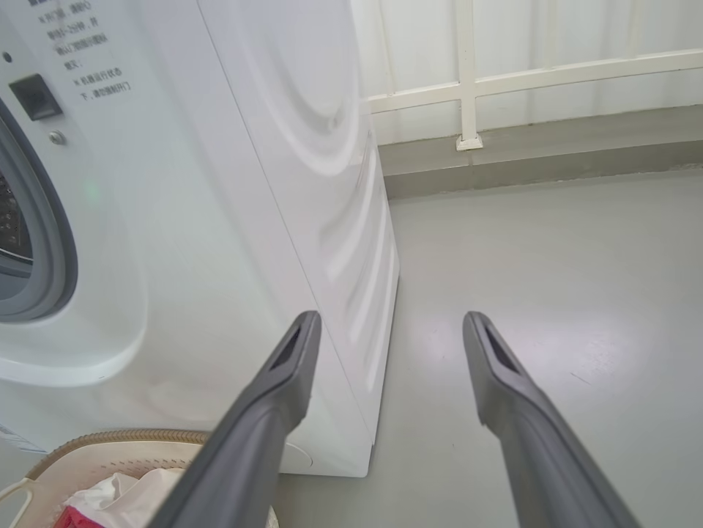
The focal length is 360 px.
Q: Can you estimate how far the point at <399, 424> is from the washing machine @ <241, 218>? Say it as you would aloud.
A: thirty-nine centimetres
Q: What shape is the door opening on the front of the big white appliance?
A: It looks round.
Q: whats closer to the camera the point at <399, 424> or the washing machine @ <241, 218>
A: the washing machine @ <241, 218>
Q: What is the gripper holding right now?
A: Nothing, it's open and empty.
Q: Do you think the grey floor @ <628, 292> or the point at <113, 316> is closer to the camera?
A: the point at <113, 316>
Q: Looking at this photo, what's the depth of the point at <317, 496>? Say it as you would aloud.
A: forty-four centimetres
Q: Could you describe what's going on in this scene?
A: A white front-loading washing machine stands on a smooth grey floor, with a cream basket of white and red fabric in front of it. Behind it is a low ledge with a white metal railing. Two grey gripper fingers reach in from the bottom of the view.
